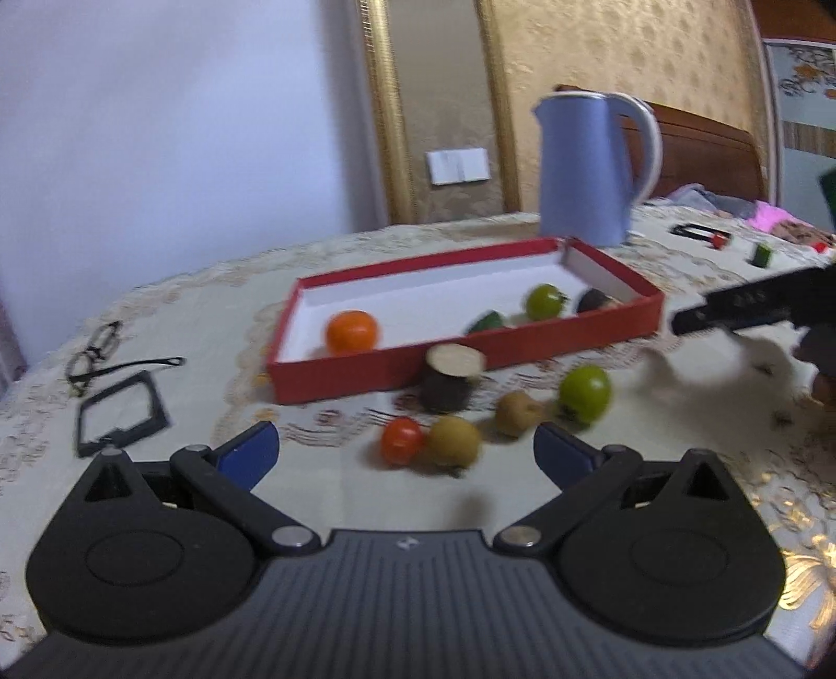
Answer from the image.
<question>Planning a pinch grasp on the red cherry tomato at pixel (402,440): how wide is it? Tell me briefly.</question>
<answer>Around 21 mm across.</answer>
<question>At what distance from the camera does the red box appear? Tell me briefly.</question>
<answer>Roughly 251 mm.</answer>
<question>What's the depth of the dark cut chunk in this frame? Tell me briefly.</question>
<answer>About 221 mm from the camera.</answer>
<question>Looking at this photo, what's the depth of the green tomato at pixel (584,394)? Tell me briefly.</question>
<answer>I'd say 193 mm.</answer>
